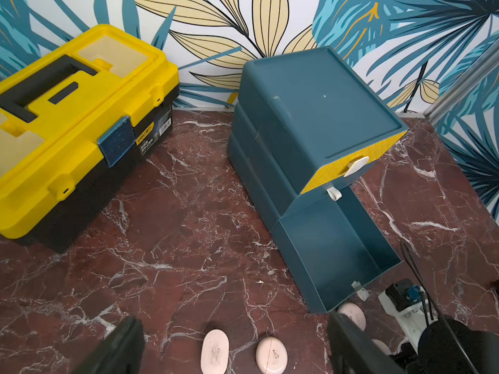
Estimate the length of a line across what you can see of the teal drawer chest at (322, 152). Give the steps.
Physical size ≈ 43.7 cm
Endpoints: (272, 57), (386, 270)
Apparent size = sqrt((386 - 272)^2 + (270 - 57)^2) = 242 px
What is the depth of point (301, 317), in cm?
42.8
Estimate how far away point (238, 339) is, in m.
0.396
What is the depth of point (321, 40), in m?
0.563
